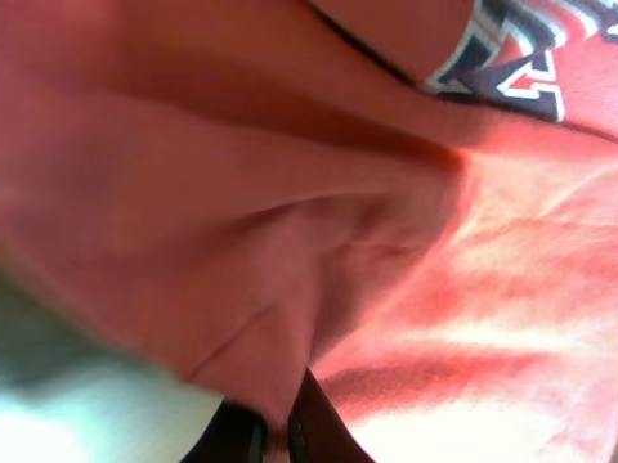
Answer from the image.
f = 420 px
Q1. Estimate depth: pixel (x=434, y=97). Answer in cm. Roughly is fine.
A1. I'd say 11 centimetres.

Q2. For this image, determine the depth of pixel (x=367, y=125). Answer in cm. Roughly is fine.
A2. That's 11 centimetres.

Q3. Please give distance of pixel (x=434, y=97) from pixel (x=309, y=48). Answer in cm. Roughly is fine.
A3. About 4 centimetres.

